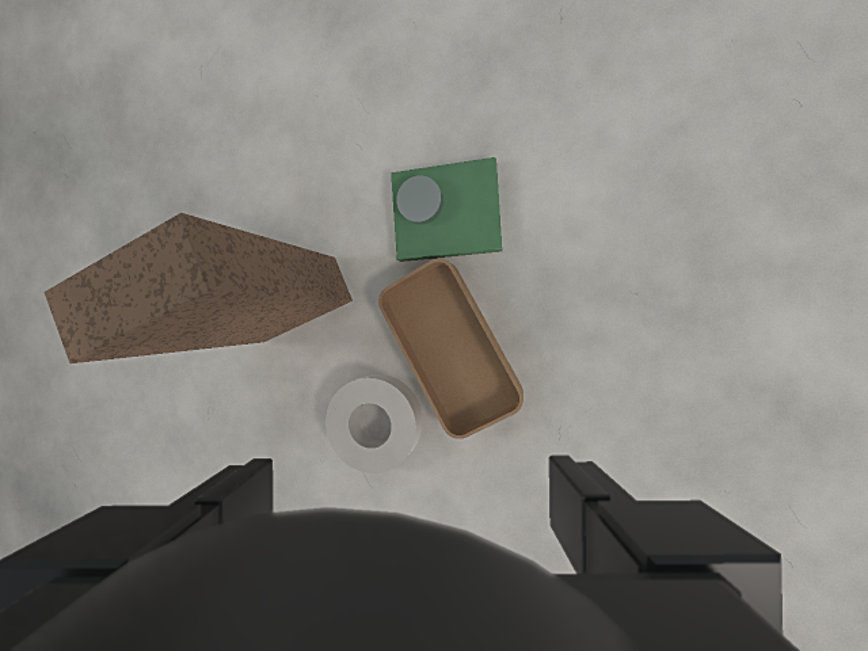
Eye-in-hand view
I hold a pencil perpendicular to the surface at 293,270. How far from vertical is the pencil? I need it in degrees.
90°.
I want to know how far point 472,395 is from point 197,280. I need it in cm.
19 centimeters.
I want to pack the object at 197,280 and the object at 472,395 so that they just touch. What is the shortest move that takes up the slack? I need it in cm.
3 centimeters.
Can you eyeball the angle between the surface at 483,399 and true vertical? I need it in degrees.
90°.
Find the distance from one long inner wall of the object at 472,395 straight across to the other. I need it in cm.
5 centimeters.
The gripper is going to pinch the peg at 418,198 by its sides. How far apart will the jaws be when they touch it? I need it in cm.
3 centimeters.
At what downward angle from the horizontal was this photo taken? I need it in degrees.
77°.
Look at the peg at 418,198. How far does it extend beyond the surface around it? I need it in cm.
1 centimeter.
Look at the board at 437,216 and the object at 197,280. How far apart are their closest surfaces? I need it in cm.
5 centimeters.
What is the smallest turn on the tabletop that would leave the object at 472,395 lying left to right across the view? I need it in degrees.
61°.
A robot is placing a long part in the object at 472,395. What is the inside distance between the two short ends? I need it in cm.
11 centimeters.
